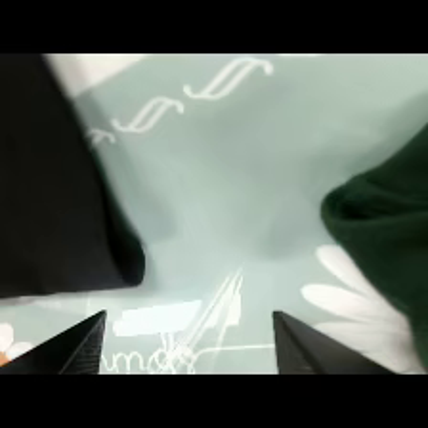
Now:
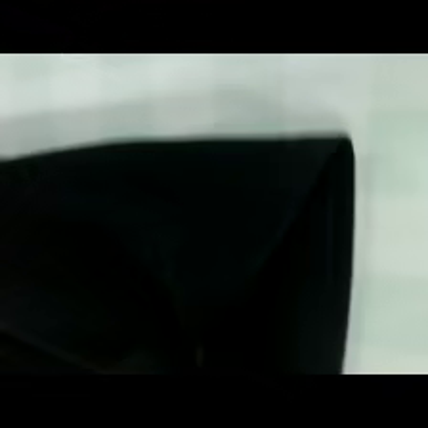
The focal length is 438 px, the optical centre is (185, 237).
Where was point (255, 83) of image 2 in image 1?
out of view
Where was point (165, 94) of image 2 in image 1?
out of view
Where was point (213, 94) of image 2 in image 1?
out of view
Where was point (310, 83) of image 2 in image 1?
out of view
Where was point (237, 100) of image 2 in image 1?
out of view
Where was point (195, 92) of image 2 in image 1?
out of view
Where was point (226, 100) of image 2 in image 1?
out of view
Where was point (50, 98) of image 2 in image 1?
out of view
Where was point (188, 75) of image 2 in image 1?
out of view
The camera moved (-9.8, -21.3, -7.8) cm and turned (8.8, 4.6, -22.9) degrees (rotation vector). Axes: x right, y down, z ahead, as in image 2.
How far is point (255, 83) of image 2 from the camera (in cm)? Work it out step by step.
In image 1: out of view, so can't triangulate
Depth ≈ 23.9 cm
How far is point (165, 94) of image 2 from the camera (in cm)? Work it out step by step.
In image 1: out of view, so can't triangulate
Depth ≈ 26.5 cm
